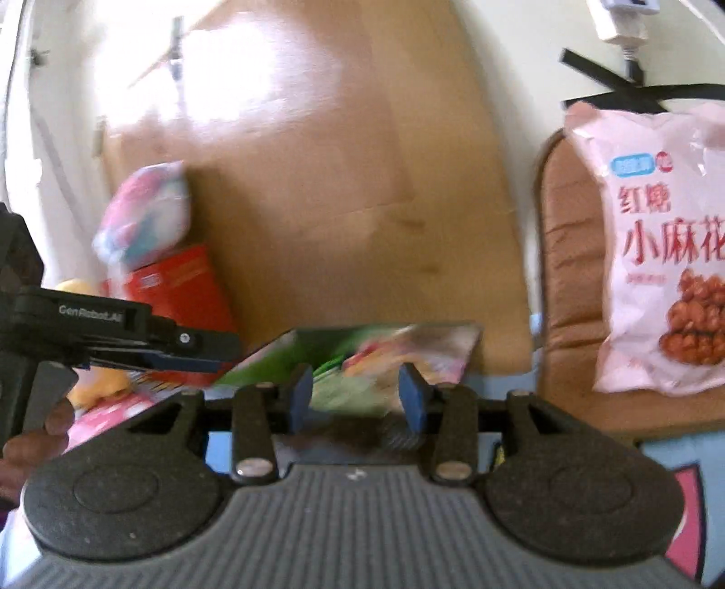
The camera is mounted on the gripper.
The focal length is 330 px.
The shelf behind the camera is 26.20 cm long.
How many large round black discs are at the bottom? There are two large round black discs.
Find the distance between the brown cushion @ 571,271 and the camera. approximately 28.9 cm
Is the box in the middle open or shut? Open at the top
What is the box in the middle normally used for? It is normally used for holding or storing things.
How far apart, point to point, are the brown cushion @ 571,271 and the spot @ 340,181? approximately 27.0 cm
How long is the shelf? The shelf is 26.20 cm long.
